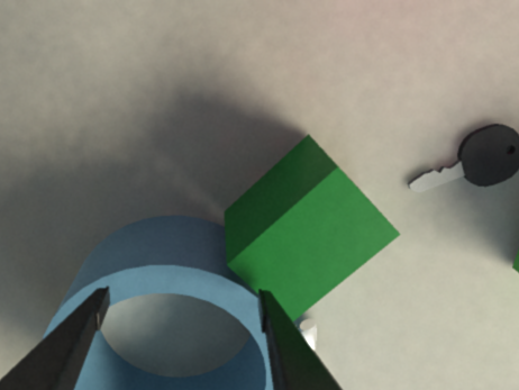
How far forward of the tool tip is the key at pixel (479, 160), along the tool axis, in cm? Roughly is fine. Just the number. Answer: 5
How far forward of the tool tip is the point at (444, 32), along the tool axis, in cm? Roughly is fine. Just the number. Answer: 6
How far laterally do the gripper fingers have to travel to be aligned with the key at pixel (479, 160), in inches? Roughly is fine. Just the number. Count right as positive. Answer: 5
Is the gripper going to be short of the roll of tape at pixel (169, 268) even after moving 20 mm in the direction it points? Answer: No
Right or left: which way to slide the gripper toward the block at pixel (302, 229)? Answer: right
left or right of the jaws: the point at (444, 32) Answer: right
